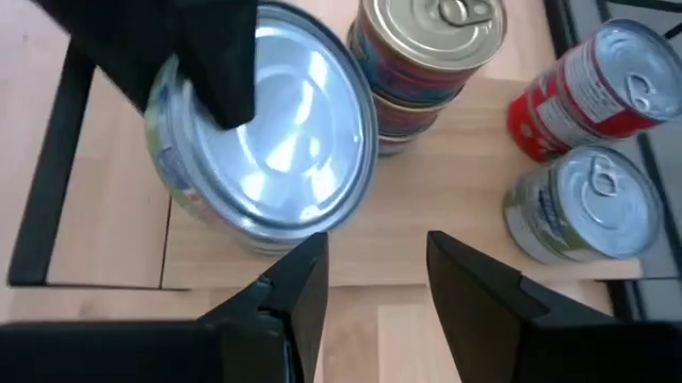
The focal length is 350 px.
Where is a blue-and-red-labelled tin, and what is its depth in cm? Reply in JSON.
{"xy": [422, 42], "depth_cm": 18.7}
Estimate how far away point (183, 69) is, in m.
0.105
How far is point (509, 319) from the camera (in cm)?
6.2
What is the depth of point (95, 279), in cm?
27.0
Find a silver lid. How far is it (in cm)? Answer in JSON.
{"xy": [607, 195], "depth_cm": 25.2}
